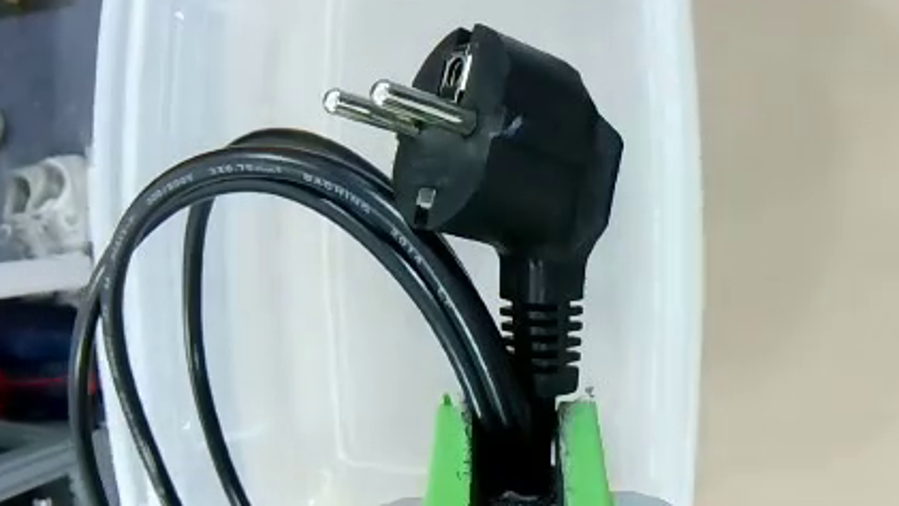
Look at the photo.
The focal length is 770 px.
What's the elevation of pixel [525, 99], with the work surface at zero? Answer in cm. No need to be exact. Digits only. 21
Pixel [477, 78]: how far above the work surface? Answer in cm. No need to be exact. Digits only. 21
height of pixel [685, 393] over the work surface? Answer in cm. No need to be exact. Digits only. 10
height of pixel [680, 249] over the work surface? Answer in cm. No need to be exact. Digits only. 11
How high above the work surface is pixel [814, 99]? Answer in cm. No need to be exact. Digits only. 0
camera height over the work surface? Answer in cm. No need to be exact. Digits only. 34
